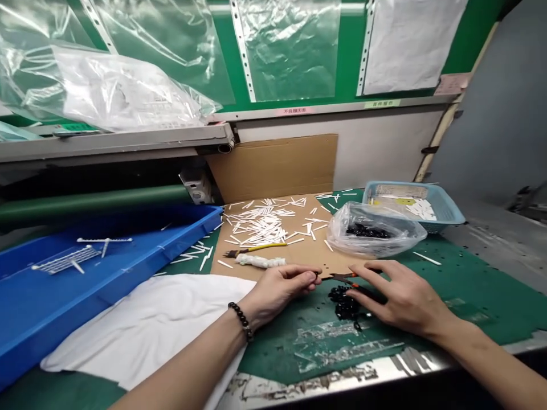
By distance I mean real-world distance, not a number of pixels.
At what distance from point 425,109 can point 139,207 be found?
0.962 metres

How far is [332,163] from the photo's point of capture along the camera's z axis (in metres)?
0.645

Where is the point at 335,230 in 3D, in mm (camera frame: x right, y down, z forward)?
(144, 78, 415)

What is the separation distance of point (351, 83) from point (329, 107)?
8.5 centimetres

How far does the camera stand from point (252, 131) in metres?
0.563

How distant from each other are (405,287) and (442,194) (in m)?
0.474

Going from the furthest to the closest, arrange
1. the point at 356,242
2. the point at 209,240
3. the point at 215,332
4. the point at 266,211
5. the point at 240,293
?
the point at 266,211 → the point at 209,240 → the point at 356,242 → the point at 240,293 → the point at 215,332

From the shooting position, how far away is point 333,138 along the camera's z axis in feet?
1.901

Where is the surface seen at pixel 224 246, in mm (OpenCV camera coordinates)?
(-125, 143, 468)

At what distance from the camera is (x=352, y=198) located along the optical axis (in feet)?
2.228

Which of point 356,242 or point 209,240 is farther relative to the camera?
point 209,240

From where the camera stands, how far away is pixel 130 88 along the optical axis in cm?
40.4

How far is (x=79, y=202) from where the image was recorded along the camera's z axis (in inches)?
18.47

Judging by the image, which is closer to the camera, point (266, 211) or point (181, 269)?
point (181, 269)

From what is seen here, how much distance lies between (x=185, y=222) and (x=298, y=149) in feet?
1.593

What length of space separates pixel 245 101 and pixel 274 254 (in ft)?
1.706

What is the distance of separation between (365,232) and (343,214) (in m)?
0.083

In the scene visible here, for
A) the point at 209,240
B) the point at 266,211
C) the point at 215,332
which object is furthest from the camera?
the point at 266,211

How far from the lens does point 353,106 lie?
0.512 metres

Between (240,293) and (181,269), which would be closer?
(240,293)

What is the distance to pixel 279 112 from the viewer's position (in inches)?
19.87

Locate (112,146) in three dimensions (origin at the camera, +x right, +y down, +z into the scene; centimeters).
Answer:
(-33.0, -16.0, 38.8)

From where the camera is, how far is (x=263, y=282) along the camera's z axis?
0.923 feet
